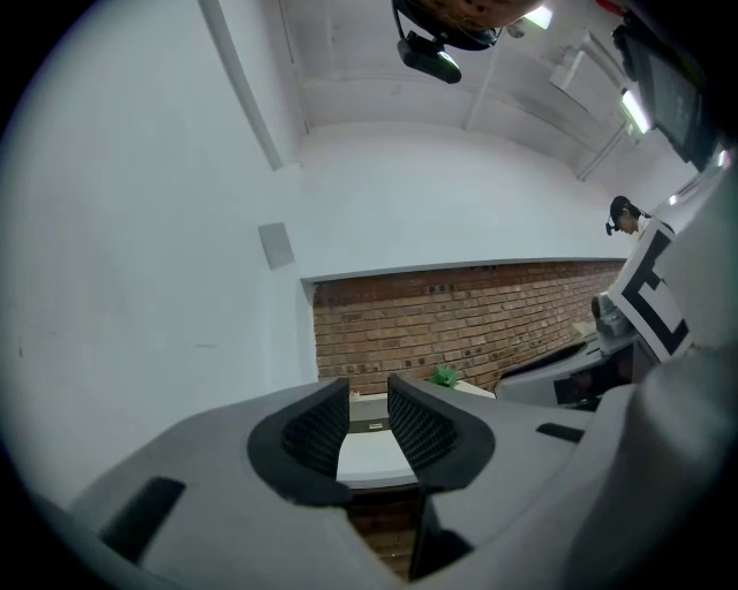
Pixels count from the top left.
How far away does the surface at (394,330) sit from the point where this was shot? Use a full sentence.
The surface at (394,330) has a depth from the camera of 97.7 centimetres.
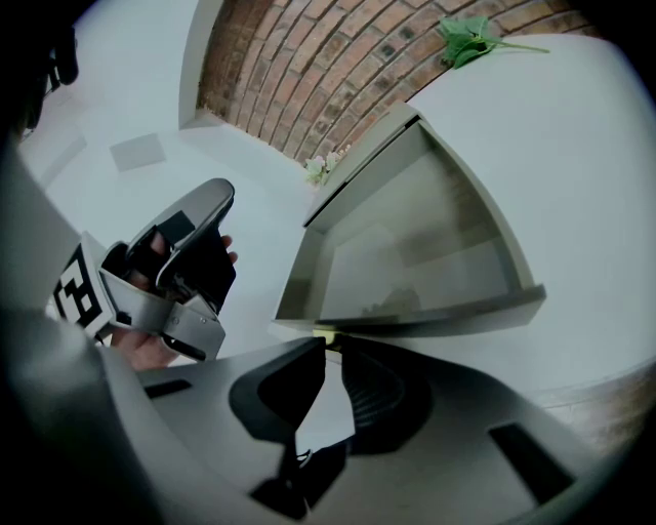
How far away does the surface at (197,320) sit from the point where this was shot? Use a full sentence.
The surface at (197,320) has a depth from the camera of 10.2 centimetres.
